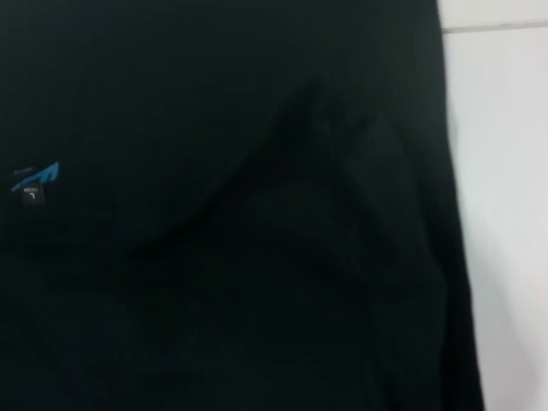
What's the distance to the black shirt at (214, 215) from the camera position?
29.7 cm
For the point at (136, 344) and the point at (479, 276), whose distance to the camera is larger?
The point at (136, 344)
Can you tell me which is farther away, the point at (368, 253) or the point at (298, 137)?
The point at (298, 137)
